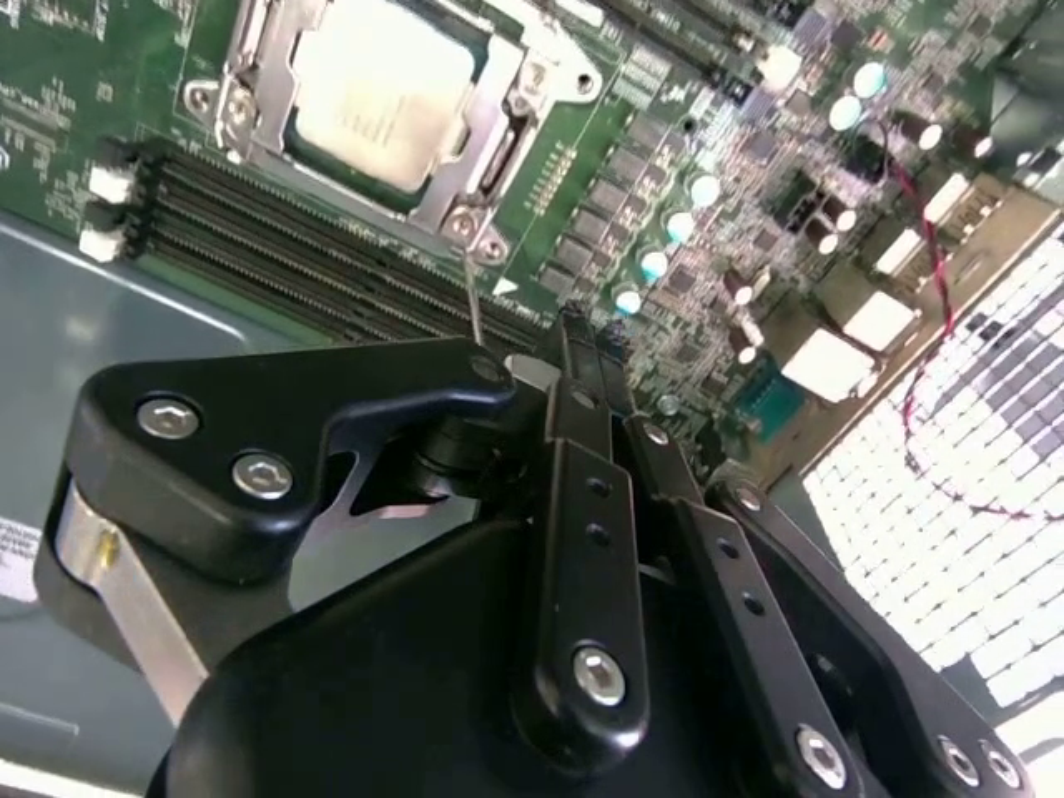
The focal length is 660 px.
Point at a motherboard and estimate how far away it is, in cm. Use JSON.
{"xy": [670, 167], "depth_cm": 19.3}
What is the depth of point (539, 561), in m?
0.08
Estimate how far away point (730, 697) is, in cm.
7.1
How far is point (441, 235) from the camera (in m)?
0.20
